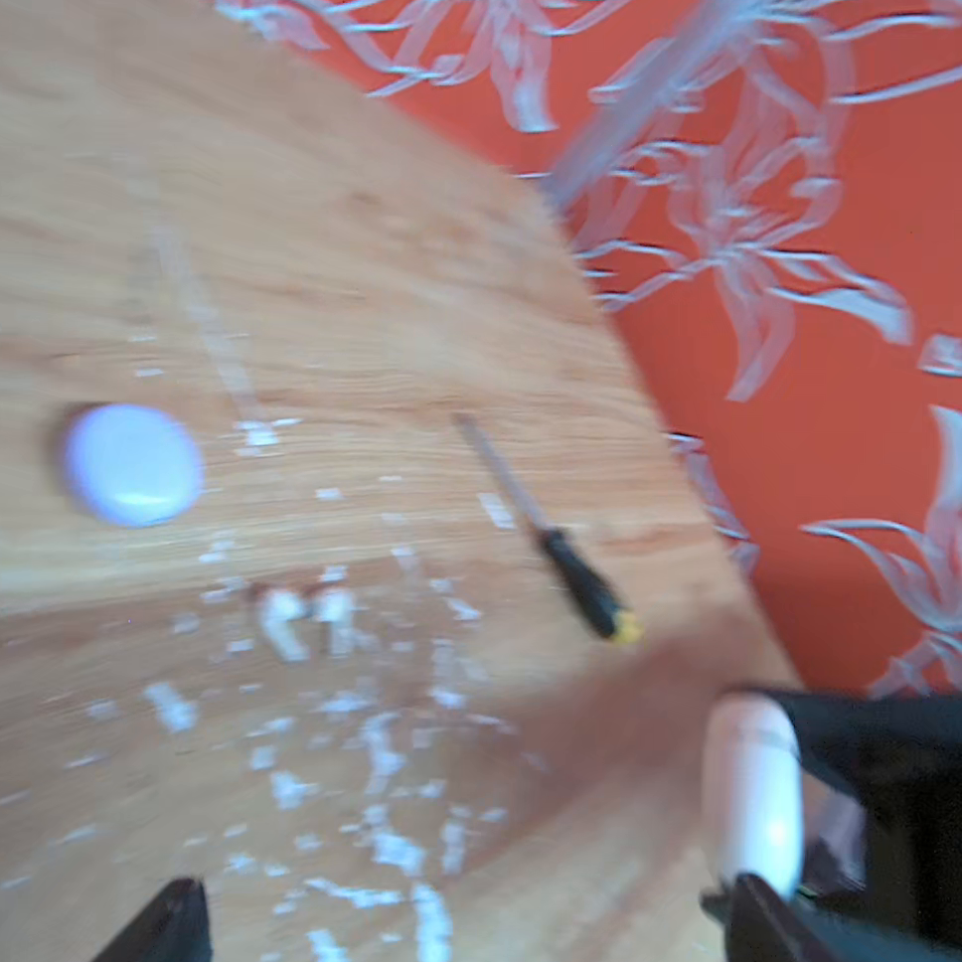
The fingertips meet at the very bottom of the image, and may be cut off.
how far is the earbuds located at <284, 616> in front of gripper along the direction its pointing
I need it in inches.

Along the gripper's pointing direction, the earbuds located at <284, 616> lies ahead of the fingertips by 7.3 in.

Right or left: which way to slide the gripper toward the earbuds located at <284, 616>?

For alignment with the earbuds located at <284, 616>, the direction of travel is left.

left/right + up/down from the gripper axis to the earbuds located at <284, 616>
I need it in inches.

The alignment correction needed for the earbuds located at <284, 616> in the gripper frame is 2.9 in left and 3.0 in down.

